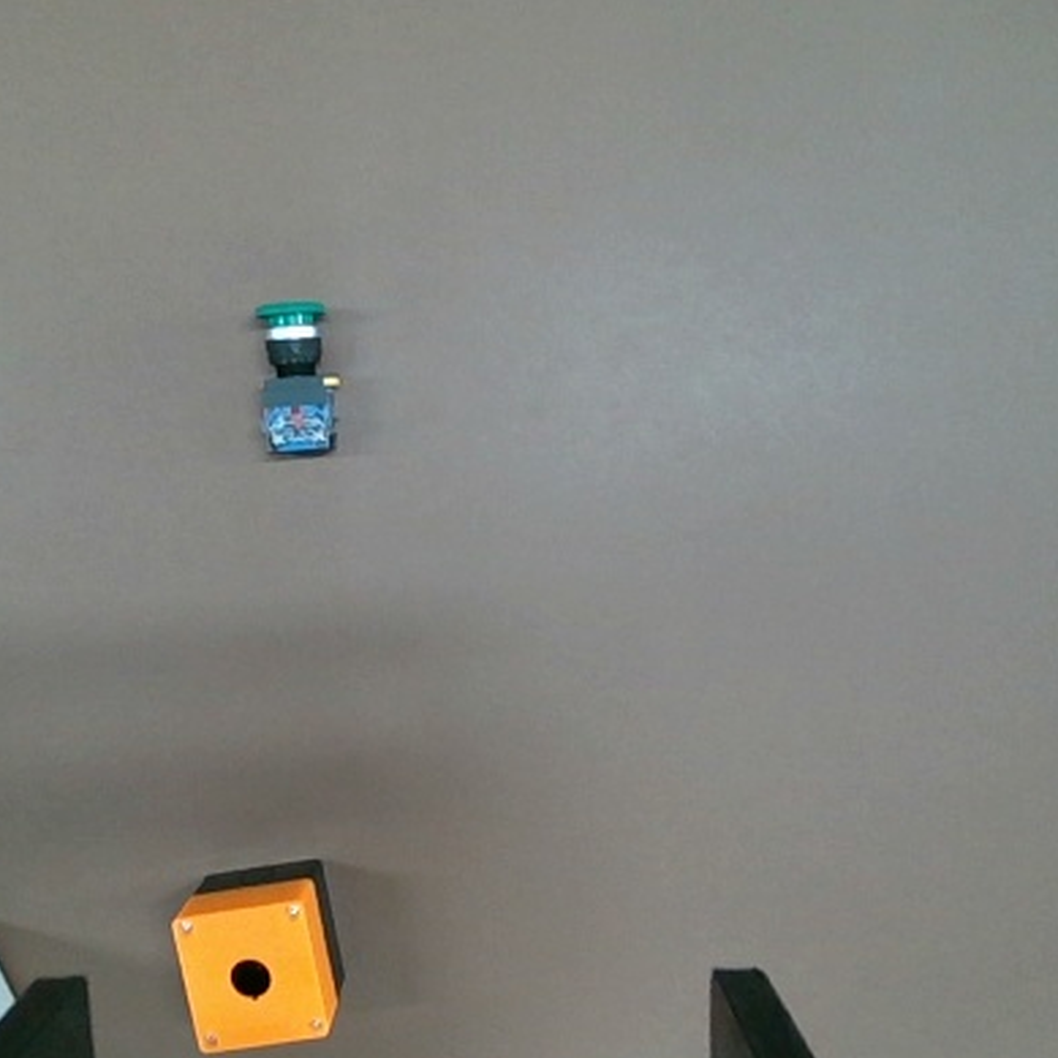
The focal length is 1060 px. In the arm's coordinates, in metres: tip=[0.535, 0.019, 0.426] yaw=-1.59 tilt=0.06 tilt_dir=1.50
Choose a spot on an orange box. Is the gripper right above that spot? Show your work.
Orange box: at (257, 942)
Where the gripper would land: (488, 626)
Gap right in the picture ≈ -0.123 m
Gap up in the picture ≈ -0.162 m
Picture right, in the arm's axes = (cos(yaw), sin(yaw)) = (cos(-1.59), sin(-1.59)) = (-0.019, -1.000)
Picture up, in the arm's axes = (-sin(yaw), cos(yaw)) = (1.000, -0.019)
Move = gap right × picture right + gap up × picture up = -0.123 × (-0.019, -1.000) + (-0.162) × (1.000, -0.019) = (-0.160, 0.126) m
Target = tip + move = (0.535, 0.019) + (-0.160, 0.126) = (0.375, 0.145) m
Length of the move = √((-0.160)² + 0.126²) = 0.204 m
Lined up (within 0.02 m)? 0.204 ≥ 0.02, so no
